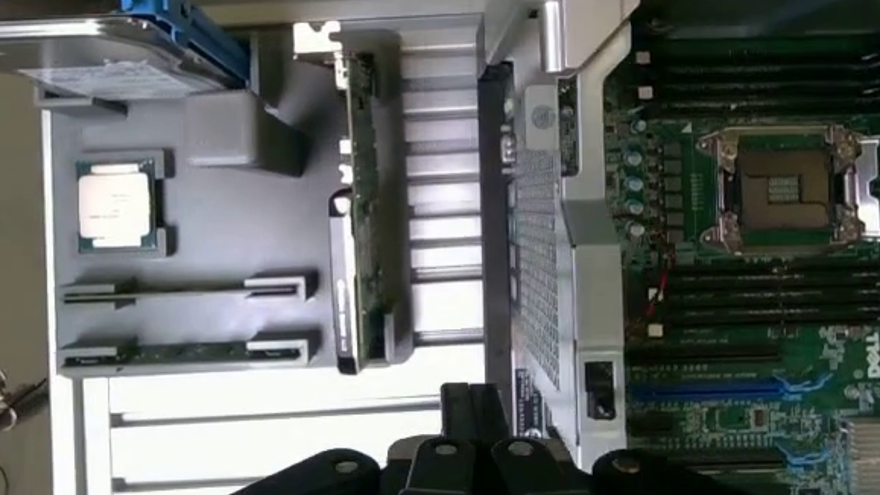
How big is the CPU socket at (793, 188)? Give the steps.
True size ≈ 8.5 cm
Opposite edges: (717, 192), (868, 186)
Size in pixels = √((868 − 717)² + (192 − 186)²) = 151 px
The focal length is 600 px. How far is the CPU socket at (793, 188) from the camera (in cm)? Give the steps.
Depth = focal length × true size ÷ size in pixels = 600 × 8.5 ÷ 151 = 33.8 cm
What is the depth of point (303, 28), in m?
0.243
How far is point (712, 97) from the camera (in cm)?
35.7
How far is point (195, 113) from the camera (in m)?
0.232
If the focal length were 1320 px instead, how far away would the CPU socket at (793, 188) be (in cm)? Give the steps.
Depth = focal length × true size ÷ size in pixels = 1320 × 8.5 ÷ 151 = 74.3 cm
